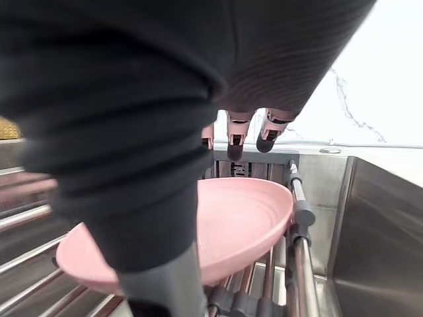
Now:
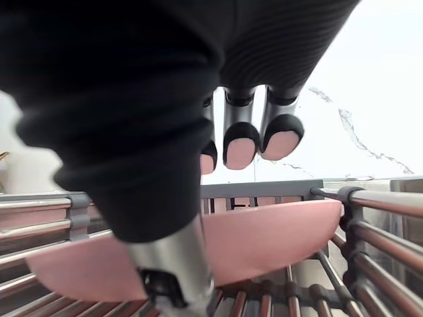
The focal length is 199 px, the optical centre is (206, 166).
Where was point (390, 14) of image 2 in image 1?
out of view
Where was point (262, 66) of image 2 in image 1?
on the gripper
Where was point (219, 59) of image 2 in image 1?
on the gripper
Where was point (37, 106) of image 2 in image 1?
on the gripper
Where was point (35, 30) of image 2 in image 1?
on the gripper
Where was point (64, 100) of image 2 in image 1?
on the gripper
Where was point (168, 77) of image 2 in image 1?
on the gripper
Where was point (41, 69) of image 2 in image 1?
on the gripper
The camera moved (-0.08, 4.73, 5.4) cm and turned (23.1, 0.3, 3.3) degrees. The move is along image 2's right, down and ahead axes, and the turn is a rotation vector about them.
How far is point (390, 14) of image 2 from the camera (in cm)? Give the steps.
In image 1: out of view, so can't triangulate
Estimated depth ≈ 36.6 cm
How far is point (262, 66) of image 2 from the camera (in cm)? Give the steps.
In image 1: it moves with the camera, so can't triangulate
Estimated depth ≈ 7.3 cm
